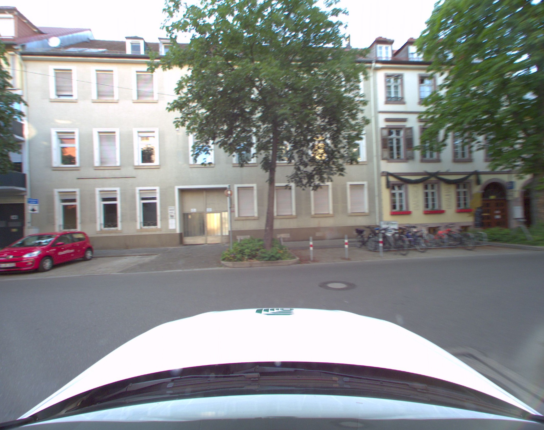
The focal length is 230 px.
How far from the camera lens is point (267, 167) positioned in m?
9.25

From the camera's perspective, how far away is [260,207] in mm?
15284

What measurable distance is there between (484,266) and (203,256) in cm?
1043

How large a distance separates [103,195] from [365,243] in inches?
624

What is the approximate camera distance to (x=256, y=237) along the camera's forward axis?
41.6 feet

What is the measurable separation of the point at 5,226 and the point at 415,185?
90.4 ft

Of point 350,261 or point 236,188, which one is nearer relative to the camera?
point 350,261

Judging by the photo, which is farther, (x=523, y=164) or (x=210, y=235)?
(x=210, y=235)

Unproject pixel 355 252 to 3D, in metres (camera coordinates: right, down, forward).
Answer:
(3.93, 1.74, 10.96)

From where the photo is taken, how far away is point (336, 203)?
51.7 feet

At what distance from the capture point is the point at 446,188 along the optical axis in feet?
53.9

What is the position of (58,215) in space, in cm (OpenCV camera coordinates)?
(-1315, 1, 1429)

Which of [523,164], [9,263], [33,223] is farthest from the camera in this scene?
[33,223]

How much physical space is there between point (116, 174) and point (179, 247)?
6050mm

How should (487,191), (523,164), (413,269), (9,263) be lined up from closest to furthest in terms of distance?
1. (413,269)
2. (9,263)
3. (523,164)
4. (487,191)

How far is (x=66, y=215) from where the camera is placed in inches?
643

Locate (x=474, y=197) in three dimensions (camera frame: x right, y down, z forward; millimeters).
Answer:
(14360, -1196, 16536)

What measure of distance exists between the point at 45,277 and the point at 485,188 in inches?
1092

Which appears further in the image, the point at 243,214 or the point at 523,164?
the point at 243,214

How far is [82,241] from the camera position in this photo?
11.0 meters

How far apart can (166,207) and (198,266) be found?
7.60 m

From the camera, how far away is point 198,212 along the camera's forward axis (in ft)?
50.9

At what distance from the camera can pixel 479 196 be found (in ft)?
54.3
